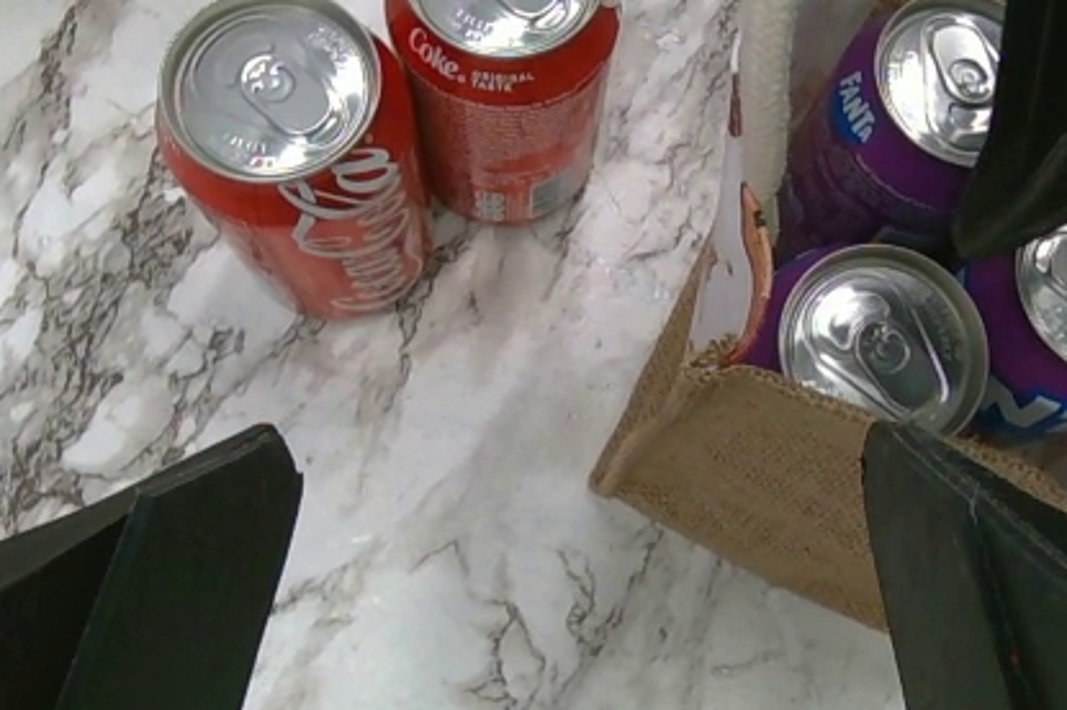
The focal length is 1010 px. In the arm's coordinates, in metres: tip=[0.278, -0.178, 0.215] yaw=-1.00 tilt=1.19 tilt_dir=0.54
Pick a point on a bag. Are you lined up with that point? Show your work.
Bag: at (734, 456)
Where the gripper would land if it went straight down: (549, 563)
Offset right in the image ~ 0.045 m
Offset up in the image ~ 0.019 m
Image right, in the arm's axes = (cos(yaw), sin(yaw)) = (cos(-1.00), sin(-1.00)) = (0.540, -0.841)
Image up, in the arm's axes = (-sin(yaw), cos(yaw)) = (0.841, 0.540)
Move = offset right * image right + offset up * image up = 0.045 * (0.540, -0.841) + 0.019 * (0.841, 0.540) = (0.040, -0.028) m
Goal = tip + move = (0.278, -0.178) + (0.040, -0.028) = (0.318, -0.206) m
Distance to move = sqrt(0.040**2 + (-0.028)**2) = 0.049 m
Lined up (within 0.02 m)? 0.049 >= 0.02, so no
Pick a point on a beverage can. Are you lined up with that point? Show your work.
Beverage can: at (870, 322)
Where the gripper would land if it went straight down: (549, 563)
Offset right in the image ~ 0.076 m
Offset up in the image ~ 0.048 m
Image right, in the arm's axes = (cos(yaw), sin(yaw)) = (cos(-1.00), sin(-1.00)) = (0.540, -0.841)
Image up, in the arm's axes = (-sin(yaw), cos(yaw)) = (0.841, 0.540)
Move = offset right * image right + offset up * image up = 0.076 * (0.540, -0.841) + 0.048 * (0.841, 0.540) = (0.081, -0.038) m
Goal = tip + move = (0.278, -0.178) + (0.081, -0.038) = (0.359, -0.216) m
Distance to move = sqrt(0.081**2 + (-0.038)**2) = 0.089 m
Lined up (within 0.02 m)? 0.089 >= 0.02, so no
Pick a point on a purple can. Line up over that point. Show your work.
Purple can: at (883, 155)
Where the gripper would land if it went straight down: (549, 563)
Offset right in the image ~ 0.085 m
Offset up in the image ~ 0.097 m
Image right, in the arm's axes = (cos(yaw), sin(yaw)) = (cos(-1.00), sin(-1.00)) = (0.540, -0.841)
Image up, in the arm's axes = (-sin(yaw), cos(yaw)) = (0.841, 0.540)
Move = offset right * image right + offset up * image up = 0.085 * (0.540, -0.841) + 0.097 * (0.841, 0.540) = (0.127, -0.019) m
Goal = tip + move = (0.278, -0.178) + (0.127, -0.019) = (0.405, -0.197) m
Distance to move = sqrt(0.127**2 + (-0.019)**2) = 0.128 m
Already lined up (within 0.02 m)? 0.128 >= 0.02, so no
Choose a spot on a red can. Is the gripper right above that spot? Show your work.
Red can: at (284, 117)
Where the gripper would land if it went straight down: (549, 563)
Offset right in the image ~ -0.069 m
Offset up in the image ~ 0.096 m
Image right, in the arm's axes = (cos(yaw), sin(yaw)) = (cos(-1.00), sin(-1.00)) = (0.540, -0.841)
Image up, in the arm's axes = (-sin(yaw), cos(yaw)) = (0.841, 0.540)
Move = offset right * image right + offset up * image up = -0.069 * (0.540, -0.841) + 0.096 * (0.841, 0.540) = (0.043, 0.110) m
Goal = tip + move = (0.278, -0.178) + (0.043, 0.110) = (0.321, -0.068) m
Distance to move = sqrt(0.043**2 + 0.110**2) = 0.118 m
Lined up (within 0.02 m)? 0.118 >= 0.02, so no
